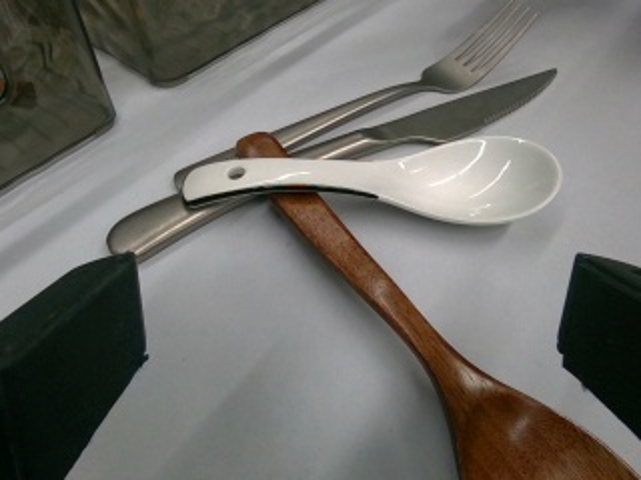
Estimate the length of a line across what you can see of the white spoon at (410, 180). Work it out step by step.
Actual size ≈ 13.2 cm
Edge pixels: (185, 180), (559, 180)
Apparent size = 559 - 185 = 374 px
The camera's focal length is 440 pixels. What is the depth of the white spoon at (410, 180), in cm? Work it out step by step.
Depth = focal length * actual size / apparent size = 440 * 13.2 / 374 = 15.5 cm
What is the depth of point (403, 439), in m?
0.119
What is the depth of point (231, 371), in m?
0.128
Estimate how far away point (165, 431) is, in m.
0.117
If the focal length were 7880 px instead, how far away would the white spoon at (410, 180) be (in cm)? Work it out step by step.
Depth = focal length * actual size / apparent size = 7880 * 13.2 / 374 = 278.1 cm
